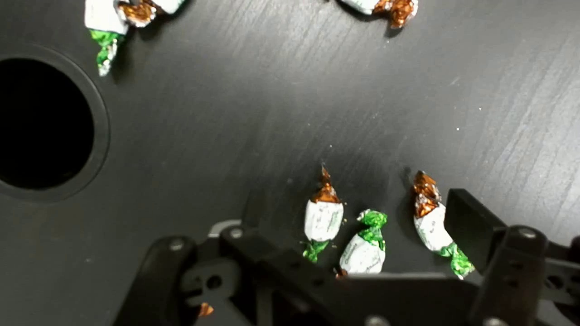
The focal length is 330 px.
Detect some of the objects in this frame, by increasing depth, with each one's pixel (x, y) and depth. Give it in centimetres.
- wrapped candy: [104, 26]; 17.0 cm
- wrapped candy: [324, 210]; 18.0 cm
- wrapped candy: [429, 215]; 18.6 cm
- wrapped candy: [365, 253]; 18.6 cm

